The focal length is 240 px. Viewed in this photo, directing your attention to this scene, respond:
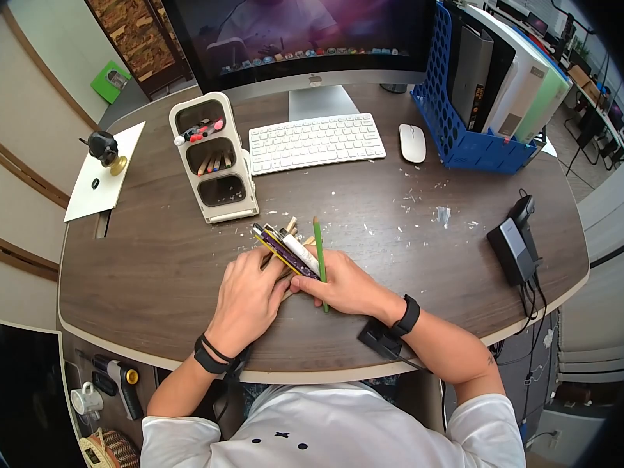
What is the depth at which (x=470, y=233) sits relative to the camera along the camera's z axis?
1.358 ft

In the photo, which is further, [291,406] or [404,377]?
[404,377]

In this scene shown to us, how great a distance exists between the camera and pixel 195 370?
0.272 metres

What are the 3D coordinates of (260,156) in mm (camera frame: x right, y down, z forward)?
(-106, -163, 475)

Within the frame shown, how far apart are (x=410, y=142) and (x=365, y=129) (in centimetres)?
10.6

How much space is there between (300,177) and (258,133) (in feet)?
0.481

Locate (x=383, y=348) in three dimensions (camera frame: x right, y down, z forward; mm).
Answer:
(112, 174, 325)

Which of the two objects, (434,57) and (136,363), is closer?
(434,57)

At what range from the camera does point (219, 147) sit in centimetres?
43.9

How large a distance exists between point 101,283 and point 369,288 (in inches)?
23.70

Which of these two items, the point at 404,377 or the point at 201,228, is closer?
the point at 201,228

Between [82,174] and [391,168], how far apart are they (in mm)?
1013

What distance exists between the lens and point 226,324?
29.1 cm

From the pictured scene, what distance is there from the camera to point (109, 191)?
1.650ft

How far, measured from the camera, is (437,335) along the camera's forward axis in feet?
0.918

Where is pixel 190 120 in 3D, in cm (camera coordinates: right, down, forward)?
(-22.7, -21.8, 37.5)

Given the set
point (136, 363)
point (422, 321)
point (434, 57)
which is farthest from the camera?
point (136, 363)

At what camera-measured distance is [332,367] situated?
0.349 metres

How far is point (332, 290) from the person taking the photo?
315 mm

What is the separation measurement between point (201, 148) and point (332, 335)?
0.408 meters

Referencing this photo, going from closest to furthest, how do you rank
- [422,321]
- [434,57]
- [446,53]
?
1. [422,321]
2. [446,53]
3. [434,57]

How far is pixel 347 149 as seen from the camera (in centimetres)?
47.5

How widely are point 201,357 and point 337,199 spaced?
354 mm
